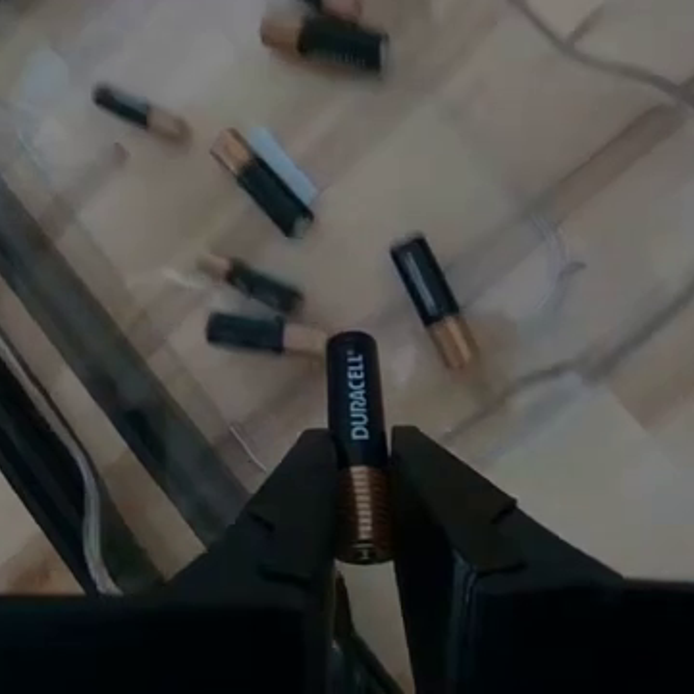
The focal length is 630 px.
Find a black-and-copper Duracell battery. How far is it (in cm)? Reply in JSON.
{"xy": [417, 261], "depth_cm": 22.3}
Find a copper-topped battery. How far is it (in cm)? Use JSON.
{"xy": [257, 180], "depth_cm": 24.2}
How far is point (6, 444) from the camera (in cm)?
25.7
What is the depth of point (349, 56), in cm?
23.4
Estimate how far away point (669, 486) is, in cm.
21.2
